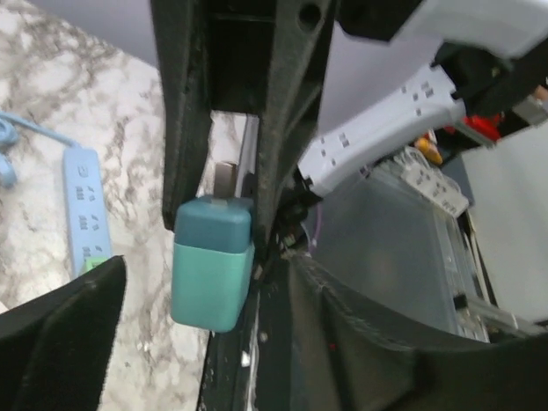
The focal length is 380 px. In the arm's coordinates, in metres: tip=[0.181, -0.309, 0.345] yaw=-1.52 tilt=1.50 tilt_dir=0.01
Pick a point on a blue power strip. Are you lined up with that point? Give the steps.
Blue power strip: pixel (84, 188)
Going straight down, the gripper lands at: (207, 263)
Gap right in the image: about -0.042 m
Gap up in the image: about 0.239 m
Image right, in the arm's axes = (cos(yaw), sin(yaw)) = (cos(-1.52), sin(-1.52)) = (0.051, -0.999)
Image up, in the arm's axes = (-sin(yaw), cos(yaw)) = (0.999, 0.051)
Move = gap right * image right + gap up * image up = -0.042 * (0.051, -0.999) + 0.239 * (0.999, 0.051) = (0.237, 0.054) m
Target = tip + move = (0.181, -0.309) + (0.237, 0.054) = (0.418, -0.255) m
Length of the move = sqrt(0.237^2 + 0.054^2) = 0.243 m
Lined up (within 0.02 m)? 0.243 >= 0.02, so no
